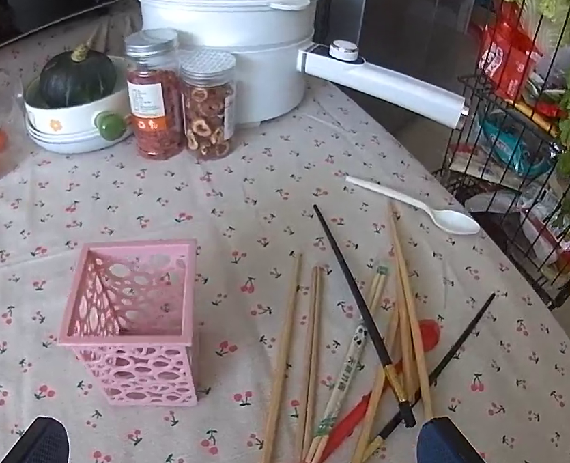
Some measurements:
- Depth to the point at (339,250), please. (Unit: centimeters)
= 40.0
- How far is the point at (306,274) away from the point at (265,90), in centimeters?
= 25.0
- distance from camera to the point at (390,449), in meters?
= 0.271
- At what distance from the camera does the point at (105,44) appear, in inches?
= 26.4
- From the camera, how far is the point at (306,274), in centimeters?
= 38.5
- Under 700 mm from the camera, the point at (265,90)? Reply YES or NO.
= YES.
